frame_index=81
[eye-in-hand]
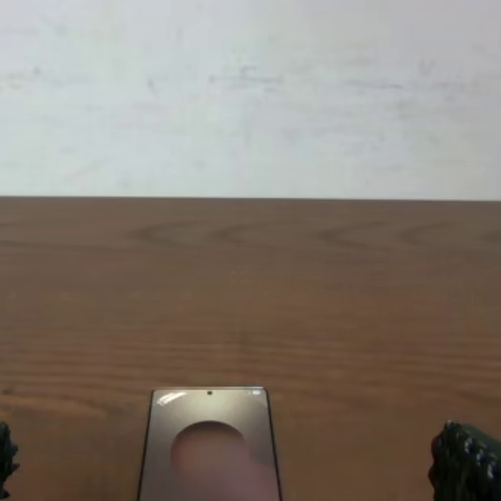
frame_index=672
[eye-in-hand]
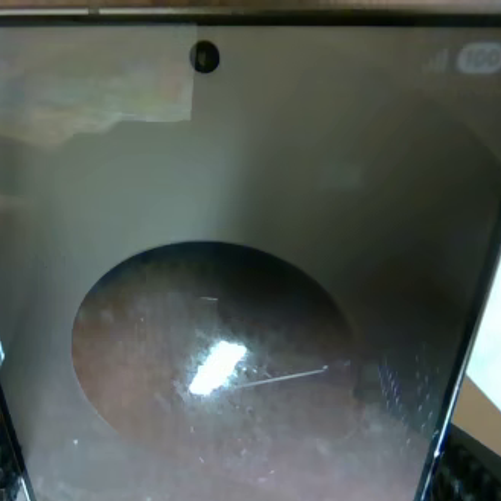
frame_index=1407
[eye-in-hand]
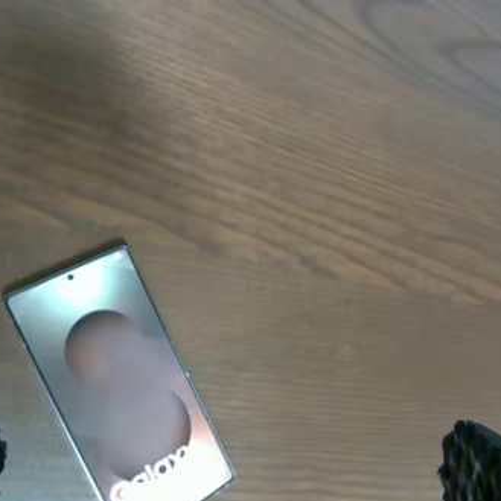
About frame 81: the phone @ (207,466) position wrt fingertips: 1 cm to the left, 15 cm down and 14 cm forward
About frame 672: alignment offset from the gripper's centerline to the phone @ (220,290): 0 cm to the right and 4 cm up
